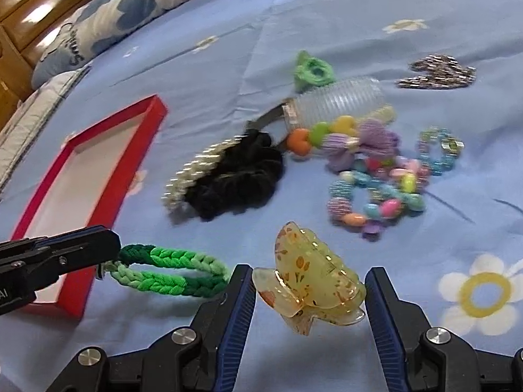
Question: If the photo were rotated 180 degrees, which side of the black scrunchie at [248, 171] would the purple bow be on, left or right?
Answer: Left.

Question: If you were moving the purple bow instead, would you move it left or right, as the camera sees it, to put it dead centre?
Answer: Left.

